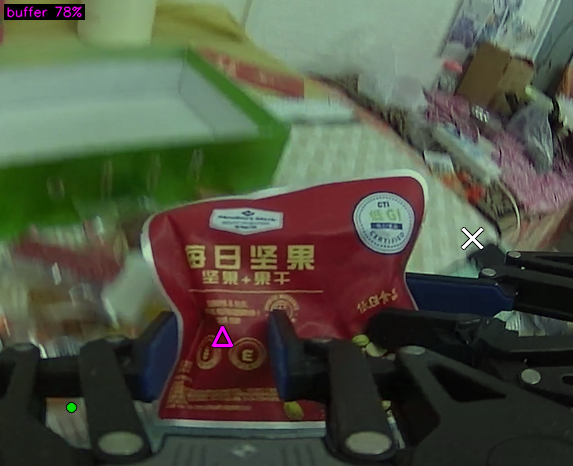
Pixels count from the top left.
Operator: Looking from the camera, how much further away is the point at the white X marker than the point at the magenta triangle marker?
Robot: 32.9 cm
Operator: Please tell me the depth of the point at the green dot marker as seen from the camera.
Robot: 19.1 cm
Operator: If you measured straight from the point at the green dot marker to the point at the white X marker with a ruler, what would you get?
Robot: 45.3 cm
